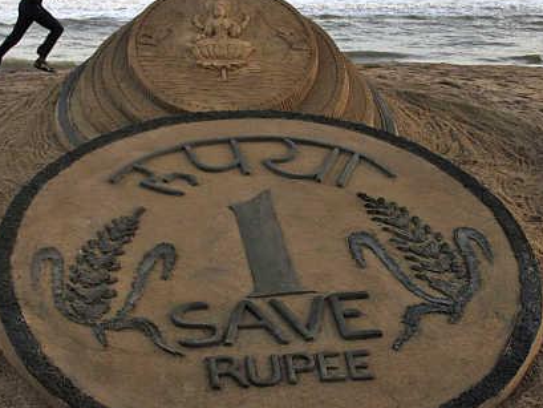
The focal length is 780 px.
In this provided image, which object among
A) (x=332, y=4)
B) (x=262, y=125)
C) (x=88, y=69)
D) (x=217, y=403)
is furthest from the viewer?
(x=332, y=4)

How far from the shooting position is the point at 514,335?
96.1 inches

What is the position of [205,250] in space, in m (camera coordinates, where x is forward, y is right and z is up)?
(2.69, -0.23, -0.16)

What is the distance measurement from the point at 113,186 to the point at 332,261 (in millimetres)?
871

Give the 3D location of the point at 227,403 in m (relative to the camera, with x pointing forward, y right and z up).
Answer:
(2.15, -0.12, -0.54)

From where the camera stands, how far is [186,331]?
2.38m

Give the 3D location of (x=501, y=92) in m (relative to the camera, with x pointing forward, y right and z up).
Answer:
(5.54, 1.61, 0.78)

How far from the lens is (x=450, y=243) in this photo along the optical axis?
278 centimetres

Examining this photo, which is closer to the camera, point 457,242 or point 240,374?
point 240,374

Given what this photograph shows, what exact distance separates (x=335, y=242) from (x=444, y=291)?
0.41m

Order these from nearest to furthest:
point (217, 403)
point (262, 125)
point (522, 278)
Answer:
point (217, 403) < point (522, 278) < point (262, 125)

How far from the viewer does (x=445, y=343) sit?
2.39 meters

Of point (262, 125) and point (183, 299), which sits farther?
point (262, 125)

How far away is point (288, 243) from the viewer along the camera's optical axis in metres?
2.74

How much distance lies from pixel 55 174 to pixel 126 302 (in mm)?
730

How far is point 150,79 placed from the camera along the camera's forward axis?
354cm

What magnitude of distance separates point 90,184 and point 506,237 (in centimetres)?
152

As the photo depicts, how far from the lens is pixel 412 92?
521cm

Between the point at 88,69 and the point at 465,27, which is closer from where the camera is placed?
the point at 88,69

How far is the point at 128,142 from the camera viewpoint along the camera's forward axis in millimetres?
3147

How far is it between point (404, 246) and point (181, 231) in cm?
78

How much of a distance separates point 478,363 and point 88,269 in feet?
4.13

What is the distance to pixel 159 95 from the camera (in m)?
3.46
